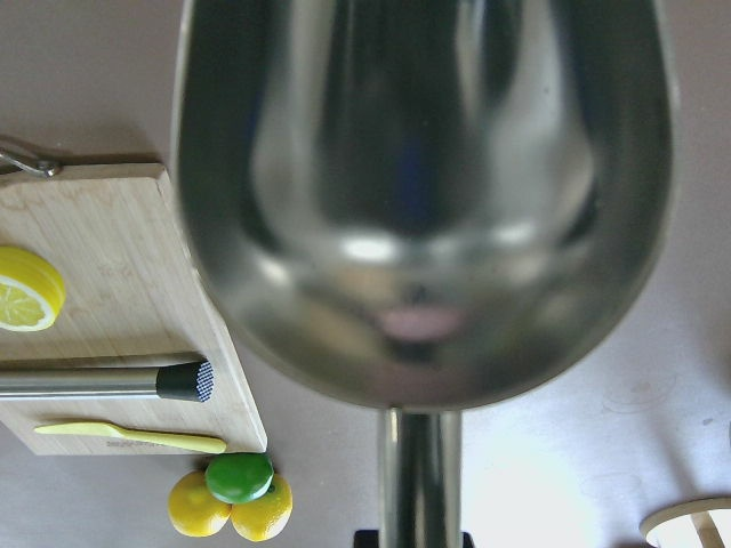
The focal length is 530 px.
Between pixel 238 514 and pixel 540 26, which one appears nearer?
pixel 540 26

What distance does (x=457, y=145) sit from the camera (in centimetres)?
11.1

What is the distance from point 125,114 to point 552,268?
0.26 metres

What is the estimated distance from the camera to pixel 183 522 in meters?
0.55

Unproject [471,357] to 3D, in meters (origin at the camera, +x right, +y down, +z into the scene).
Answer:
(0.021, 0.017, 0.104)

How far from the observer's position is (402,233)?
4.41 inches

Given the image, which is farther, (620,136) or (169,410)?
(169,410)

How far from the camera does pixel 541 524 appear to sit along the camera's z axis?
687 mm

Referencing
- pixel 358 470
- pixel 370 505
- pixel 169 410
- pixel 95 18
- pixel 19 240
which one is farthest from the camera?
pixel 370 505

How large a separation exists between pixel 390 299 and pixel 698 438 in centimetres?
55.8

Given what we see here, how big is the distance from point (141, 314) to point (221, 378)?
0.294 feet

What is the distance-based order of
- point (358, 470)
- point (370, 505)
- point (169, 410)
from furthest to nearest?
point (370, 505) → point (358, 470) → point (169, 410)

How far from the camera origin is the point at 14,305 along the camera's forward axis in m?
0.34

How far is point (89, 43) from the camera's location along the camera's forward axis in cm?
26.2

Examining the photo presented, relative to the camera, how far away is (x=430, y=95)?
0.11 meters

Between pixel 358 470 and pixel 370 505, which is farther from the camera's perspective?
pixel 370 505

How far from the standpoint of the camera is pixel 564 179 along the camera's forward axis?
11.2cm

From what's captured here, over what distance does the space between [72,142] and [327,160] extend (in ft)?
0.84

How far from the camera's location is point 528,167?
11.1 centimetres

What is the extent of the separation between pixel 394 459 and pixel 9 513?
2.644 ft

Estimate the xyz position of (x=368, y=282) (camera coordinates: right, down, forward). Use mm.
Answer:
(0, 2, 107)

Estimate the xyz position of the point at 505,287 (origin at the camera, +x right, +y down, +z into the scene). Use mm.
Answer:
(29, 3, 110)

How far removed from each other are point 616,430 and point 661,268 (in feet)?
0.74
